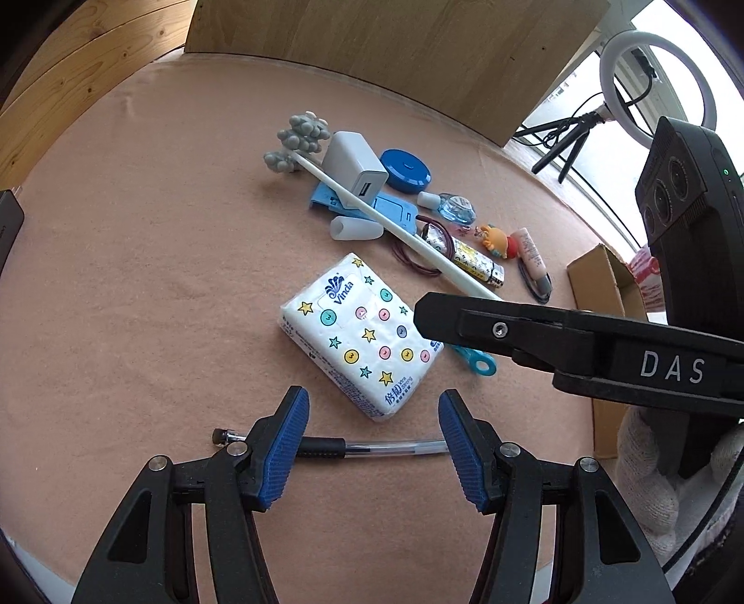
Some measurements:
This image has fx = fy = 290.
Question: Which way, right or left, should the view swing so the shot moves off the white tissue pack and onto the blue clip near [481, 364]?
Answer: right

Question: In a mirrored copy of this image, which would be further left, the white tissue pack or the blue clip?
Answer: the blue clip

